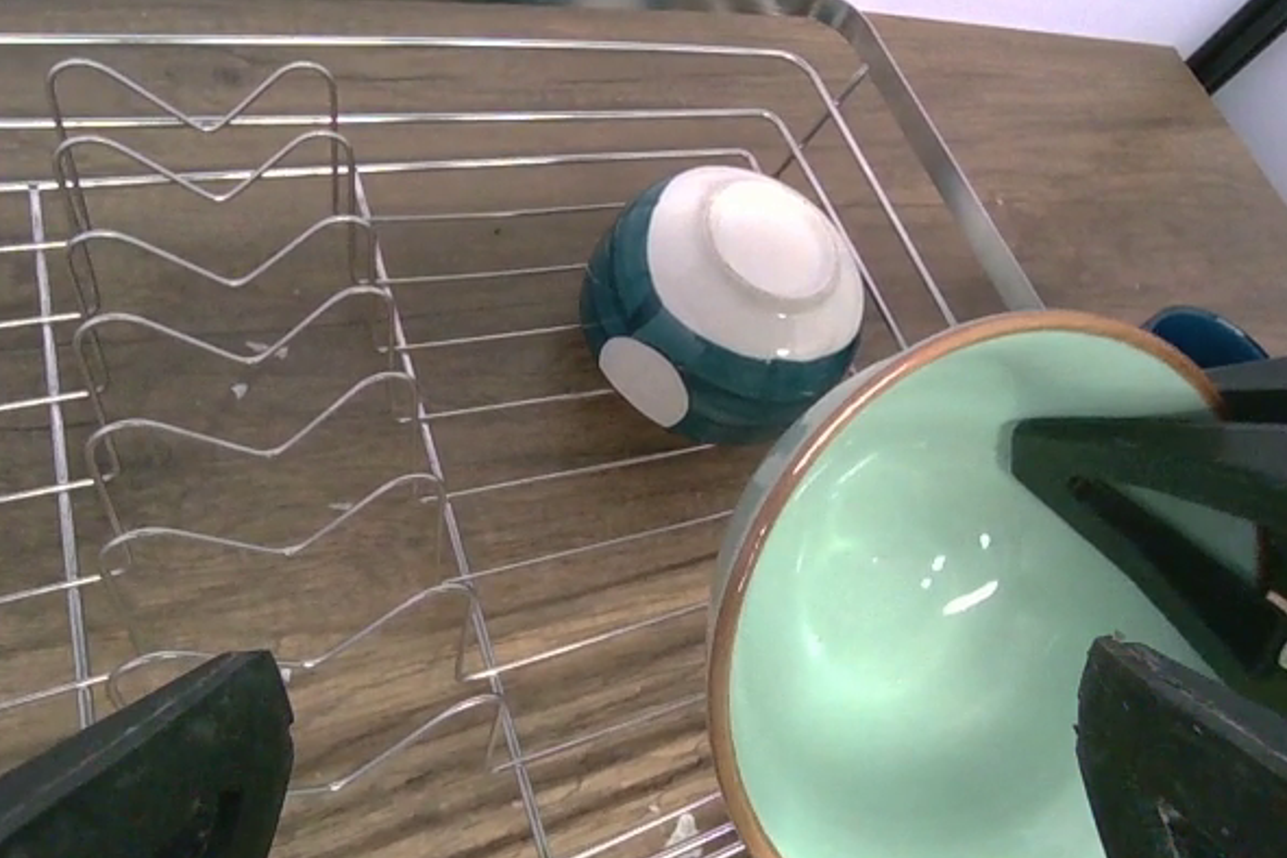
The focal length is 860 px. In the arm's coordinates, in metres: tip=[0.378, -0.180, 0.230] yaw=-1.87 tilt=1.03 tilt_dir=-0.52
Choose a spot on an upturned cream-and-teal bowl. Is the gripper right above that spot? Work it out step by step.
Upturned cream-and-teal bowl: pixel (724, 305)
Where the gripper would land: (447, 842)
Offset right in the image: about 0.064 m
Offset up in the image: about 0.164 m
Image right, in the arm's axes = (cos(yaw), sin(yaw)) = (cos(-1.87), sin(-1.87)) = (-0.295, -0.956)
Image up, in the arm's axes = (-sin(yaw), cos(yaw)) = (0.956, -0.295)
Move = offset right * image right + offset up * image up = 0.064 * (-0.295, -0.956) + 0.164 * (0.956, -0.295) = (0.138, -0.110) m
Goal = tip + move = (0.378, -0.180) + (0.138, -0.110) = (0.516, -0.290) m
Length of the move = sqrt(0.138^2 + (-0.110)^2) = 0.176 m
Lined up (within 0.02 m)? 0.176 >= 0.02, so no
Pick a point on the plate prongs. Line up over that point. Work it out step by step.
Plate prongs: pixel (231, 284)
Where the gripper would land: (447, 842)
Offset right in the image: about -0.109 m
Offset up in the image: about 0.189 m
Image right, in the arm's axes = (cos(yaw), sin(yaw)) = (cos(-1.87), sin(-1.87)) = (-0.295, -0.956)
Image up, in the arm's axes = (-sin(yaw), cos(yaw)) = (0.956, -0.295)
Move = offset right * image right + offset up * image up = -0.109 * (-0.295, -0.956) + 0.189 * (0.956, -0.295) = (0.213, 0.048) m
Goal = tip + move = (0.378, -0.180) + (0.213, 0.048) = (0.591, -0.132) m
Length of the move = sqrt(0.213^2 + 0.048^2) = 0.218 m
Already lined up (within 0.02 m)? 0.218 >= 0.02, so no
